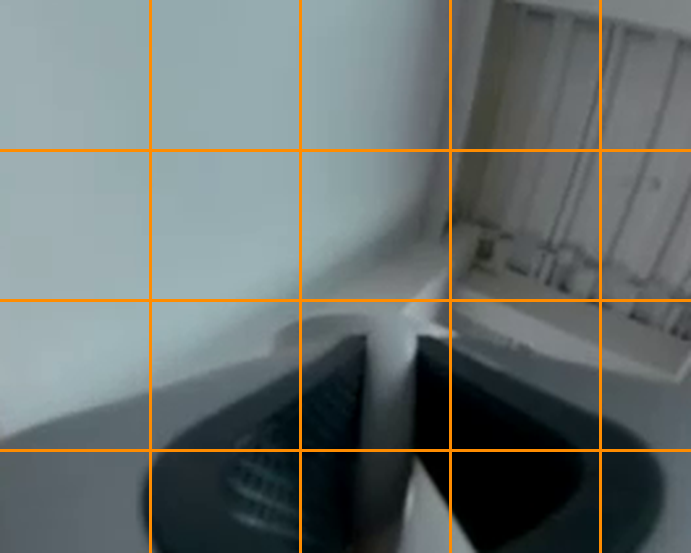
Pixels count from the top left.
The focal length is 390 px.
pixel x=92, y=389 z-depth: 915 millimetres
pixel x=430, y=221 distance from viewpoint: 1929 millimetres
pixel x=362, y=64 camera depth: 1089 millimetres
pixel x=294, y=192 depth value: 1142 millimetres
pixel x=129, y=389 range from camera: 1011 millimetres
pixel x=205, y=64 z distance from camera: 731 millimetres
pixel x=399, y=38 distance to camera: 1150 millimetres
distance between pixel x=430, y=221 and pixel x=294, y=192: 975 millimetres
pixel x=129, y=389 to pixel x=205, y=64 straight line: 839 millimetres
